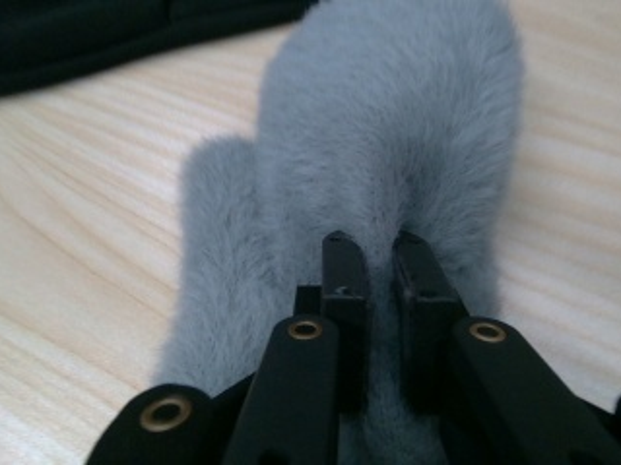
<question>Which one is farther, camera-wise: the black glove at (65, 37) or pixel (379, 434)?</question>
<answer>The black glove at (65, 37).</answer>
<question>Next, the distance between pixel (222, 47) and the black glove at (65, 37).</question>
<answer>5.9 cm.</answer>
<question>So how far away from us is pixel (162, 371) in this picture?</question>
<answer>10.7 cm.</answer>
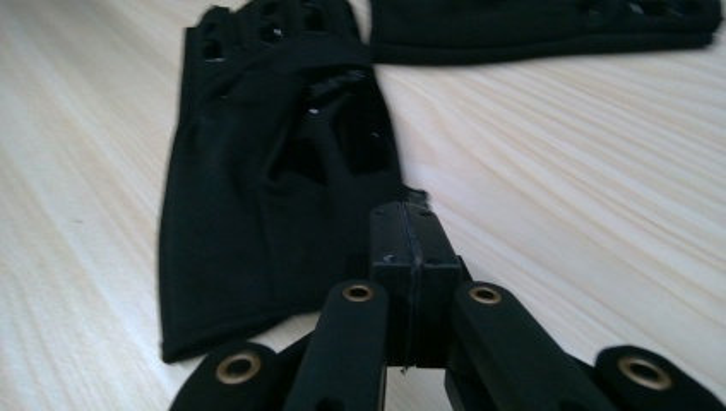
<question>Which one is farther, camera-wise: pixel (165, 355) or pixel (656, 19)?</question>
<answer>Pixel (656, 19).</answer>
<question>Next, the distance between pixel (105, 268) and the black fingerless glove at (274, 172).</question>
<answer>7.8 cm.</answer>
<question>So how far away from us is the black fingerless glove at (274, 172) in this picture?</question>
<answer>15.1 cm.</answer>
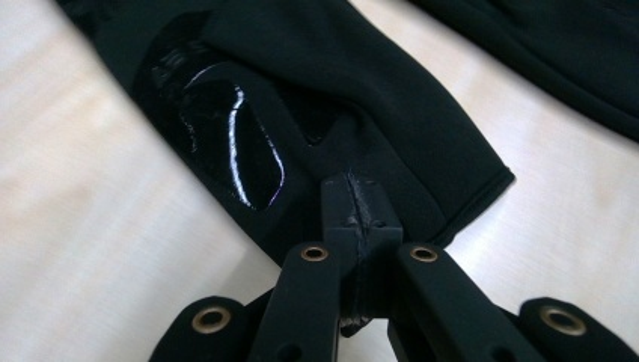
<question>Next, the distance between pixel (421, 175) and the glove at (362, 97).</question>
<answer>3.4 cm.</answer>
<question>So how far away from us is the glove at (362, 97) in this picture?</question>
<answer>11.6 cm.</answer>
